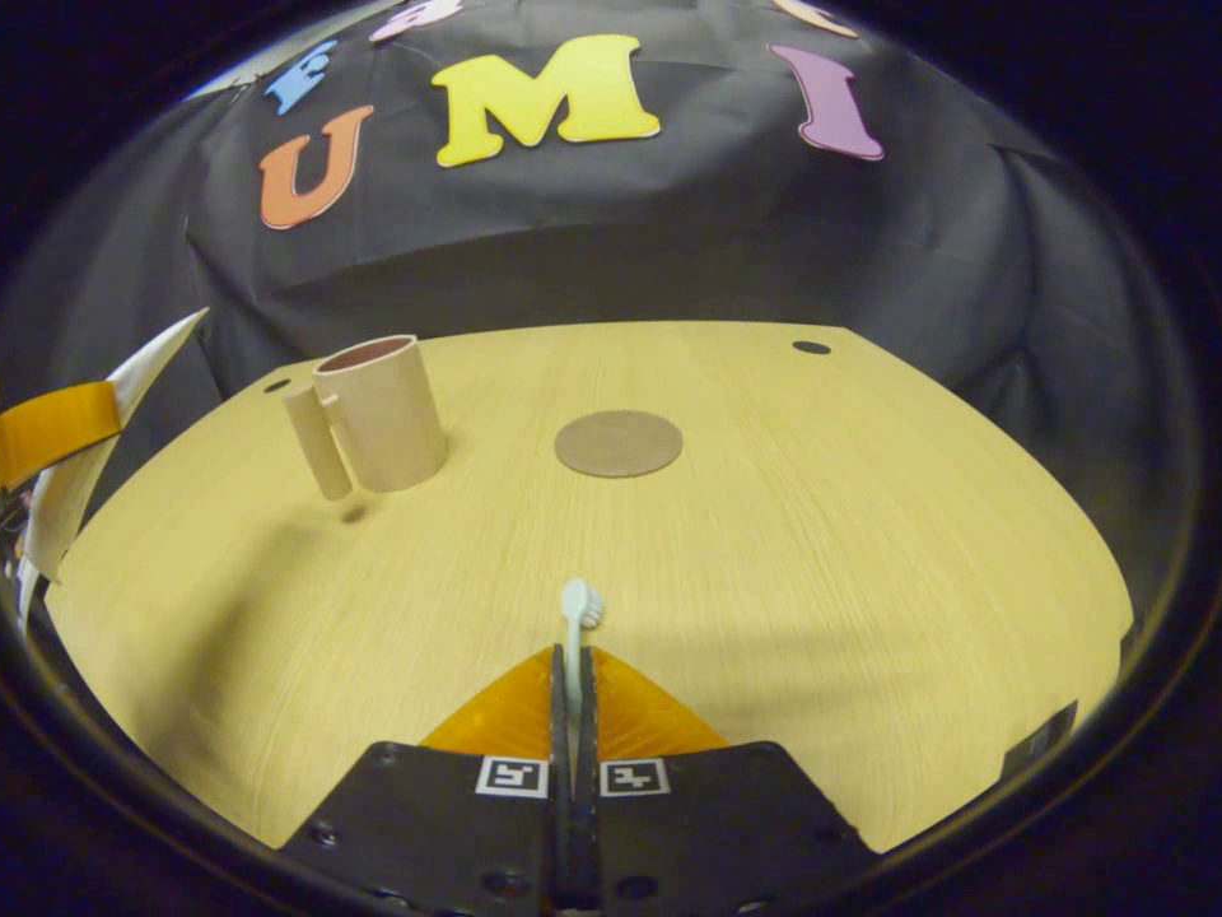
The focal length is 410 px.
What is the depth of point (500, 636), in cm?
16.6
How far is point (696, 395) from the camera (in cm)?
36.5
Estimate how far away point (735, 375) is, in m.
0.404
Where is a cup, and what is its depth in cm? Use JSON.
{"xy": [379, 414], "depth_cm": 23.6}
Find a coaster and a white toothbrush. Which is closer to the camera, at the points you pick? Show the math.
Coaster: pixel (618, 443), depth: about 29.7 cm
White toothbrush: pixel (577, 611), depth: about 16.3 cm
Comparison: 16.3 < 29.7
Answer: white toothbrush
